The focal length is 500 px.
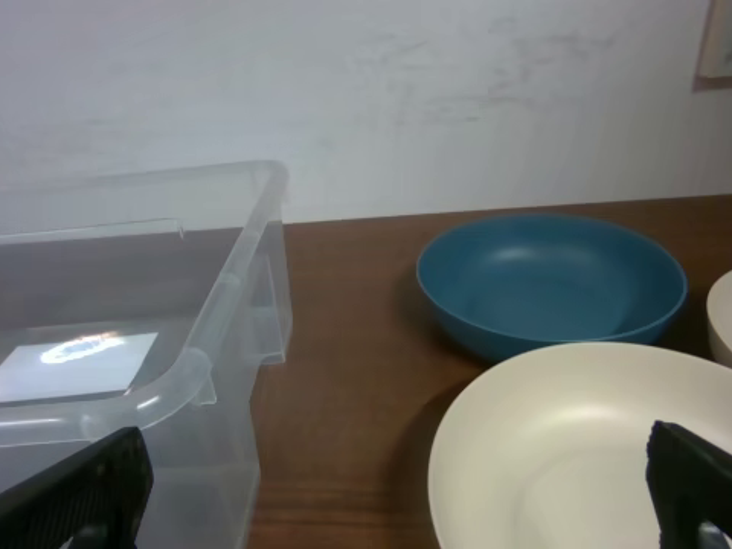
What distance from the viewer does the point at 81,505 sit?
0.080 meters

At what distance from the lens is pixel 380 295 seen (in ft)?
1.526

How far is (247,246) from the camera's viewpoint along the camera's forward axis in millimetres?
269

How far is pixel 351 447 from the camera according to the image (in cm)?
31.1

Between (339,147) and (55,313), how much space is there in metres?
0.341

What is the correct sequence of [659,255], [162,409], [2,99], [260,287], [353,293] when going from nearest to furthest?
[162,409] < [260,287] < [659,255] < [353,293] < [2,99]

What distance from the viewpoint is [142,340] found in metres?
0.432

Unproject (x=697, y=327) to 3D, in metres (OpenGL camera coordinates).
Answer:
(0.260, -0.041, -0.375)

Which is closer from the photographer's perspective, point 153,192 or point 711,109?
point 153,192

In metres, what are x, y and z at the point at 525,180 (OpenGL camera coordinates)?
(0.196, 0.115, -0.599)

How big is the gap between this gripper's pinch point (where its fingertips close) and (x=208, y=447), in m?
0.147

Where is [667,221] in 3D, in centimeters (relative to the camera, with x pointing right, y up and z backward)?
(33.8, 5.9, -53.7)

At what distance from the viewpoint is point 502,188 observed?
605 mm

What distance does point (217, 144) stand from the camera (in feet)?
1.971

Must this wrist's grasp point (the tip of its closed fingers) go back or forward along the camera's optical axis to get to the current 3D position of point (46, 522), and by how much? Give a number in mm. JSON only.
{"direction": "back", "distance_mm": 22}

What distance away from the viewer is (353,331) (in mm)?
418

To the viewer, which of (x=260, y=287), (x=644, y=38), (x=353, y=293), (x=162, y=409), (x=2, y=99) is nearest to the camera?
(x=162, y=409)

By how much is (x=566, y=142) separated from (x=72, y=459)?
59.9cm

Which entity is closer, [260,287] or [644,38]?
[260,287]

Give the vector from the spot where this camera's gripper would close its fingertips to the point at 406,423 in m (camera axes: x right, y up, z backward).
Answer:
(0.023, -0.063, -0.229)

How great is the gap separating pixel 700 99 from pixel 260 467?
1.946 feet

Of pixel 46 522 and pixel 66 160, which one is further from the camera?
pixel 66 160

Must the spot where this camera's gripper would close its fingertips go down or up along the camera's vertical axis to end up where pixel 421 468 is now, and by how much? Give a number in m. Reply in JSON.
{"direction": "down", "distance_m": 0.081}

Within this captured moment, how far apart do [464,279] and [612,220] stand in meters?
0.232

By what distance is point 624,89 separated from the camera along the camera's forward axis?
541 millimetres

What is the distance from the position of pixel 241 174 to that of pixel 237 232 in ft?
0.168

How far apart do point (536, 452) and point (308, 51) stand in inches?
18.29
